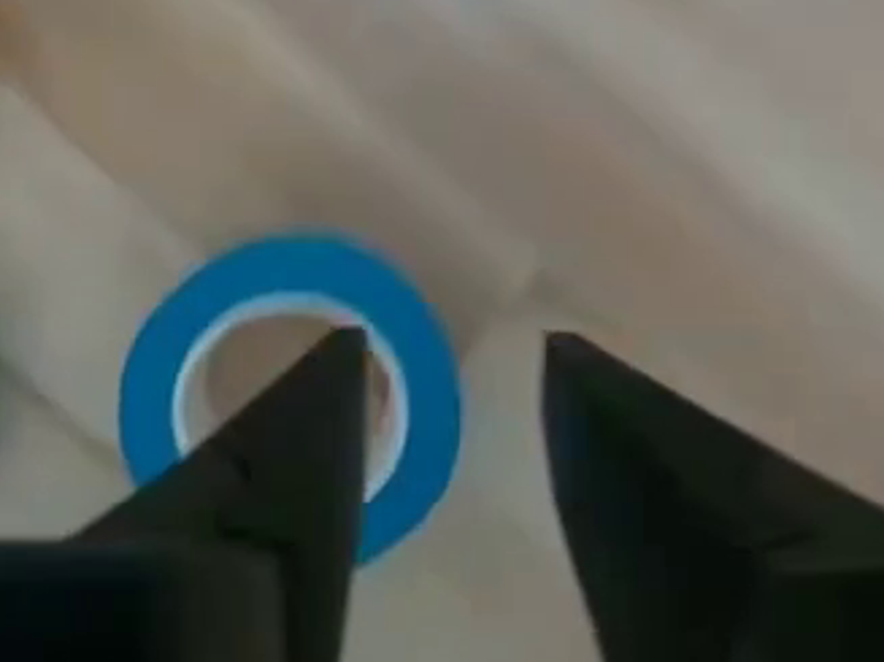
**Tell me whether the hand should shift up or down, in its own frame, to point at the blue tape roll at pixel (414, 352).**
down

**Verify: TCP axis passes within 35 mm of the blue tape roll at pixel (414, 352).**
yes

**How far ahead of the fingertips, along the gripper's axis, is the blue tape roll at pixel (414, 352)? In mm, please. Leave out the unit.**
45

